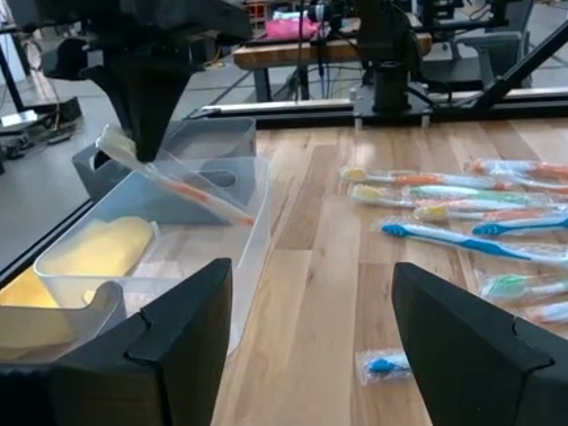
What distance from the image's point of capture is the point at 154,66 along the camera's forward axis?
11.44 inches

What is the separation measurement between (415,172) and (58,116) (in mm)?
3857

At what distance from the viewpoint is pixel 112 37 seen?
0.294 m

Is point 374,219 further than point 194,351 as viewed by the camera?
Yes

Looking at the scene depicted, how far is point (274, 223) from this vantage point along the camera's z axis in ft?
1.528

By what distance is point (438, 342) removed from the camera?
0.083 m

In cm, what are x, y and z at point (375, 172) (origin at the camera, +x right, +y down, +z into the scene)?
(11.9, -5.3, 55.5)

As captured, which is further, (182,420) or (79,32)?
(79,32)

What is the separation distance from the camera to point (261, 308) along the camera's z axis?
0.345m

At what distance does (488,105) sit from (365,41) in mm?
232

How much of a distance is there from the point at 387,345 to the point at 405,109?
505 millimetres

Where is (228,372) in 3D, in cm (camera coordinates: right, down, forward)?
(-3.8, 11.0, 29.1)

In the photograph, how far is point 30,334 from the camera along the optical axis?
0.323 meters

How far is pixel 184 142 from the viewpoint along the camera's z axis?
1.921ft

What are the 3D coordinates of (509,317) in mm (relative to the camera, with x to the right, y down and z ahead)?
(40, 19, 75)

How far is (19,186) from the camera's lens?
3.018 meters

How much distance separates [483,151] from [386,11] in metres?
0.242

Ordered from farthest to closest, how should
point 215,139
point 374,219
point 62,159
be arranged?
point 62,159 → point 215,139 → point 374,219

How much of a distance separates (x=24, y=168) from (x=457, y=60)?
3239 mm

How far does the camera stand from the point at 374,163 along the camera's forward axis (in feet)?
1.916

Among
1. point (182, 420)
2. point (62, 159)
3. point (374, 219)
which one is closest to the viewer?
point (182, 420)

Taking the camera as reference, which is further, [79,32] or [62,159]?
[62,159]

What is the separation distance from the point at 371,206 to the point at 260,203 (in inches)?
5.03
